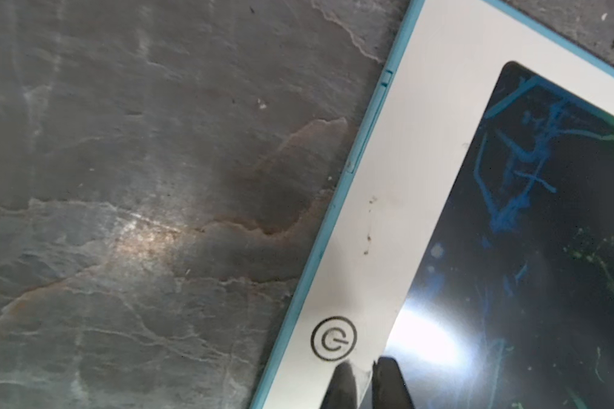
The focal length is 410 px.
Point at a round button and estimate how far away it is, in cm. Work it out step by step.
Location: (336, 335)
Endpoints: (311, 339), (356, 339)
Apparent size = 356 - 311 = 45 px
Physical size ~ 1.3 cm
Distance from the camera = focal length * physical size / apparent size = 410 * 1.3 / 45 = 11.8 cm
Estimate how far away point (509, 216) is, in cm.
12.0
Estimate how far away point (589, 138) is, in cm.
12.2
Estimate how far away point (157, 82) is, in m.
0.100
